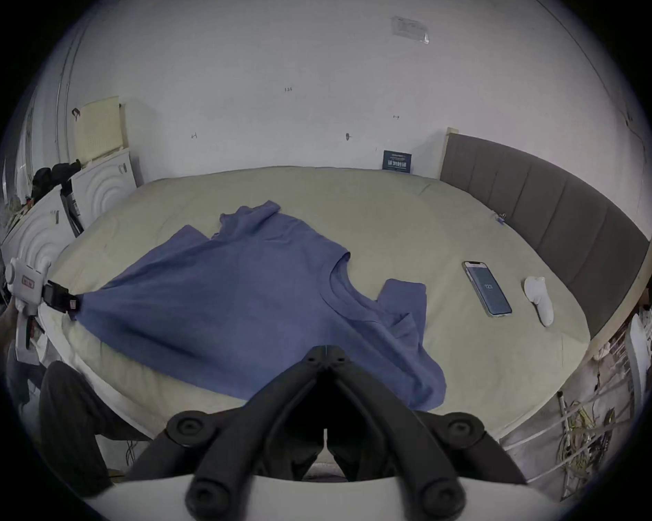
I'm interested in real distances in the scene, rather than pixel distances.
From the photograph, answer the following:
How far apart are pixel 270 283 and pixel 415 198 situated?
58.8cm

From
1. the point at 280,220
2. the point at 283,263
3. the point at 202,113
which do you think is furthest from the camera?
the point at 202,113

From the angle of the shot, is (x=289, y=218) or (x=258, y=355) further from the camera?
(x=289, y=218)

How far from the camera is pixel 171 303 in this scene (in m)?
0.237

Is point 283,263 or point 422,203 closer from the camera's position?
point 283,263

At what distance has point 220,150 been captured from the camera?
0.991 metres

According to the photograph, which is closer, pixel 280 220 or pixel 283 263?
pixel 283 263

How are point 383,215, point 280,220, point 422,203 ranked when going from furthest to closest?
point 422,203
point 383,215
point 280,220

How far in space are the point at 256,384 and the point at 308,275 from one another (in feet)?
0.597

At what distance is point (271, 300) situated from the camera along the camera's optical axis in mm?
276

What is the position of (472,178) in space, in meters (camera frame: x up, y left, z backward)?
(0.373, -0.660, -0.676)

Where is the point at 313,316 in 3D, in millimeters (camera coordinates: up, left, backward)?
(-76, 17, -258)

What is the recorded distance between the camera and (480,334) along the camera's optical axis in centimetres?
23.2

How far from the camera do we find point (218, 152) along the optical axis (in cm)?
99.7

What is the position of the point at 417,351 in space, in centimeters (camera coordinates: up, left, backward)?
(-11.2, -11.3, -20.9)

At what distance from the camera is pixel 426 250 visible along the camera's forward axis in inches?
15.48

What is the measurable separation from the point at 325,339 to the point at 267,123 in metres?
1.162

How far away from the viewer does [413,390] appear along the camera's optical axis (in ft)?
0.565

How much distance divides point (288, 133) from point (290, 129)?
0.024 m

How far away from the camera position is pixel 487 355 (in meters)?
0.203

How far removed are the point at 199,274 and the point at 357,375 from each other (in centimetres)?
32.6

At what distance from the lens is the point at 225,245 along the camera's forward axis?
0.365 m

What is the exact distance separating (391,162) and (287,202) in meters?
0.817
